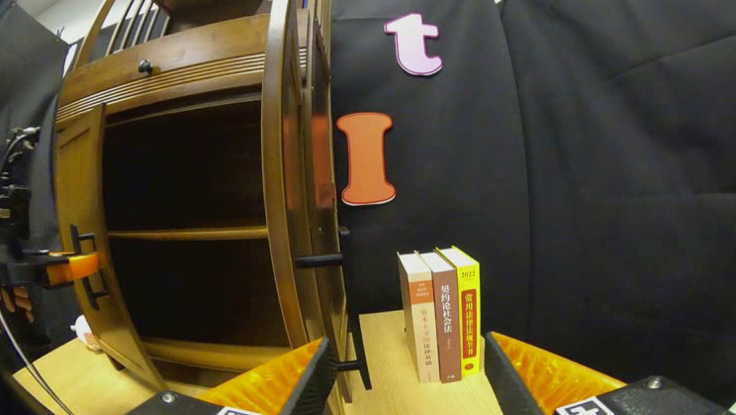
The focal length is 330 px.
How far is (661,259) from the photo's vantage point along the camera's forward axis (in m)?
0.507

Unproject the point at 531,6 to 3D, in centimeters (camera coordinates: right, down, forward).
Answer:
(59.3, -85.7, 83.5)

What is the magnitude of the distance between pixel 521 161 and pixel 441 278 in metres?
0.708

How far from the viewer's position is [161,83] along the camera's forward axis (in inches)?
16.20

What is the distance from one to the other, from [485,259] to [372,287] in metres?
0.402

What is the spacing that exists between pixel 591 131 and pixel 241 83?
2.920 ft

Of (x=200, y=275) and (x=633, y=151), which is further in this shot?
(x=200, y=275)

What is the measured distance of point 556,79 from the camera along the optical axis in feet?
2.701

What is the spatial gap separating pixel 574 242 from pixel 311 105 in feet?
2.878

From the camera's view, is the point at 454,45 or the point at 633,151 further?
the point at 454,45

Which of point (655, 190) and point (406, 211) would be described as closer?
point (655, 190)

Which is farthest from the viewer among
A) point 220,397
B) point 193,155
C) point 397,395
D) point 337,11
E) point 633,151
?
point 337,11

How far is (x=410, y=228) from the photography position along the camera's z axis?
3.358ft

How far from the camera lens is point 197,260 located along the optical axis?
0.858 m

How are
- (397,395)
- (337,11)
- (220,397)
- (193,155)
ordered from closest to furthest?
(220,397) < (397,395) < (193,155) < (337,11)

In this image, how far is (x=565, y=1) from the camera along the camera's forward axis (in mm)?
669

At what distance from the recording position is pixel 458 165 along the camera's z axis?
1.004m

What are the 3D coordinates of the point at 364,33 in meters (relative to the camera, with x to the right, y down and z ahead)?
(-0.029, -0.698, 0.964)

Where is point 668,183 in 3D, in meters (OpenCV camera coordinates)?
(0.694, -0.052, 0.484)

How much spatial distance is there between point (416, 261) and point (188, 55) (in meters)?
0.604

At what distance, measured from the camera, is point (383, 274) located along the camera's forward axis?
103.6cm

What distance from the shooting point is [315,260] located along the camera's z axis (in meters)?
0.203

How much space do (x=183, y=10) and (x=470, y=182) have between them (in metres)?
1.223
